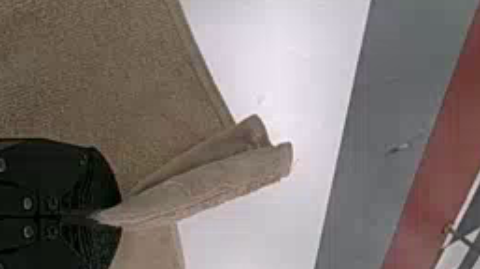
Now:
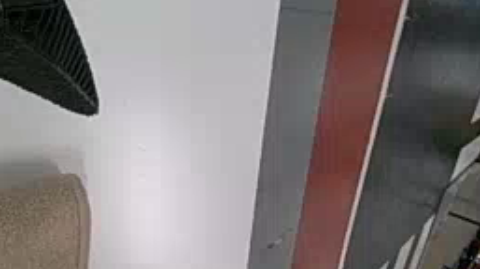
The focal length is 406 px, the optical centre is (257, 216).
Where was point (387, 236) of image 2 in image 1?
out of view
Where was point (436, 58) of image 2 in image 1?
out of view
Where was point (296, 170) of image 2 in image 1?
[439, 65]
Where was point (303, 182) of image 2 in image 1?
[446, 80]
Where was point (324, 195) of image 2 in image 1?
[469, 101]
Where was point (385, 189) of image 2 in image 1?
out of view
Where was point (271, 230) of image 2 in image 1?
[398, 133]
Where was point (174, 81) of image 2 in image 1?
out of view
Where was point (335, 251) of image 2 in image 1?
[470, 171]
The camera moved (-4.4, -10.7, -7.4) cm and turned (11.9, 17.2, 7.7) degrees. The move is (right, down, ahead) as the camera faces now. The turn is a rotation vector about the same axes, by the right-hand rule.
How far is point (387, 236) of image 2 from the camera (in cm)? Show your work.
Match in image 1: out of view, so can't triangulate
Depth by eye ≈ 453.1 cm
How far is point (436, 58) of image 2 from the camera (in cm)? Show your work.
Match in image 1: out of view, so can't triangulate
Depth by eye ≈ 356.2 cm
